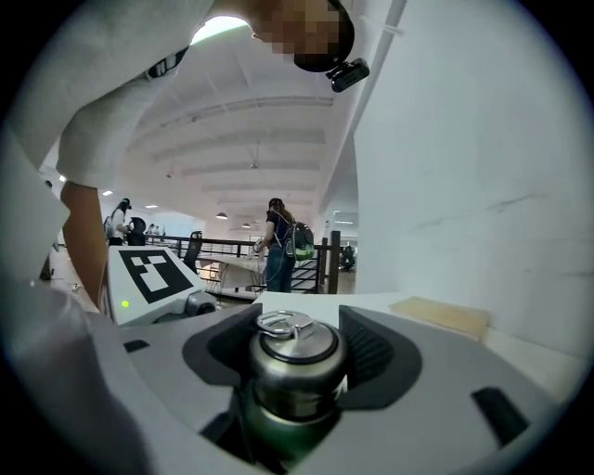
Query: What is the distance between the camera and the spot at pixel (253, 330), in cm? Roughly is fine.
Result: approx. 8 cm
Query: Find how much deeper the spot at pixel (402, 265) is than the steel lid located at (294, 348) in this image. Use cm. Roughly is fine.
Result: approx. 51 cm
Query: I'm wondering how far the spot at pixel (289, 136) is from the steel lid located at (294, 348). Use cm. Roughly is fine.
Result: approx. 394 cm
